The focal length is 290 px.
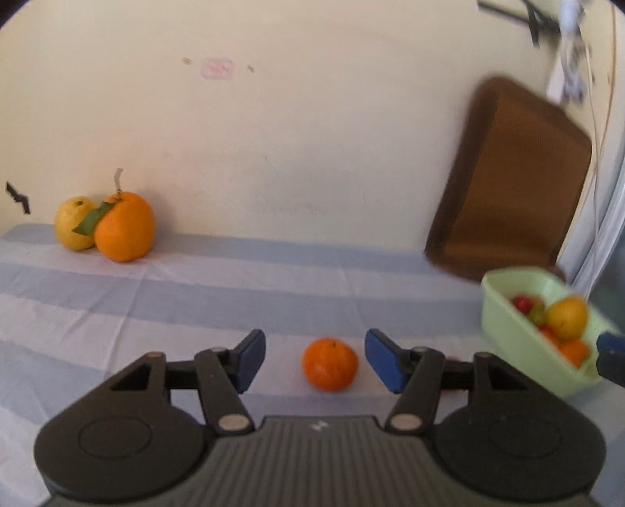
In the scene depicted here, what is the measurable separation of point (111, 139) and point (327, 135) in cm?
28.4

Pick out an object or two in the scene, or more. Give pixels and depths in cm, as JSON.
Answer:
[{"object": "table", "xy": [218, 296], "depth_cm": 26.4}, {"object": "small dimpled mandarin", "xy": [330, 364], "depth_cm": 18.1}, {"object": "cream wall", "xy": [296, 129], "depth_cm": 32.2}]

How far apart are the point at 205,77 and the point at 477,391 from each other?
0.369 metres

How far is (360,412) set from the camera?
0.181m

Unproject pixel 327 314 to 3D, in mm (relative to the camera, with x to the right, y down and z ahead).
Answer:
(7, 43, 270)

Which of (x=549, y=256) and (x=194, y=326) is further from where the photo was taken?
(x=549, y=256)

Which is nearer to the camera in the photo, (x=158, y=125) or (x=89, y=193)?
(x=158, y=125)

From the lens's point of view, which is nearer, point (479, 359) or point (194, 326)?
point (479, 359)

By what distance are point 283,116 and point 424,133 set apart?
18.5 cm

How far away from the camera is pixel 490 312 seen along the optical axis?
25.7 cm

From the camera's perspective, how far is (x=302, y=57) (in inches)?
10.69

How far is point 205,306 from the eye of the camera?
249mm

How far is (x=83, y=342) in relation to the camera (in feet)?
0.569

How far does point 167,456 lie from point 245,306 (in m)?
0.221

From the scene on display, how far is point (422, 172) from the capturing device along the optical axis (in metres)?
0.375

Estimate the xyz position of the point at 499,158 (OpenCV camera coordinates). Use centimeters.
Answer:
(26.5, -16.2, 34.9)

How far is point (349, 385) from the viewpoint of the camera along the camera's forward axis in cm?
20.0

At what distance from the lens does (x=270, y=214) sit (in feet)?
1.243
